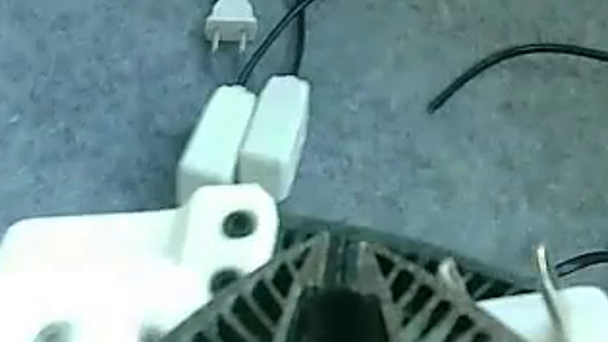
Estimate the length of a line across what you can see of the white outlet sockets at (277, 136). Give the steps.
Physical span ≈ 2.4 cm
Edge pixels: (249, 127), (302, 144)
Span in pixels = sqrt((302 - 249)^2 + (144 - 127)^2) = 56 px
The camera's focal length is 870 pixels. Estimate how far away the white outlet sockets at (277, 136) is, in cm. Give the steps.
Distance = focal length * physical span / span in pixels = 870 * 2.4 / 56 = 37.3 cm
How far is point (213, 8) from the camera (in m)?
0.42
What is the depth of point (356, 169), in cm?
38.9
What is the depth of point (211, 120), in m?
0.36
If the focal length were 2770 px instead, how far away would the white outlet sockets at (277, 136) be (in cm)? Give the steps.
Distance = focal length * physical span / span in pixels = 2770 * 2.4 / 56 = 118.7 cm
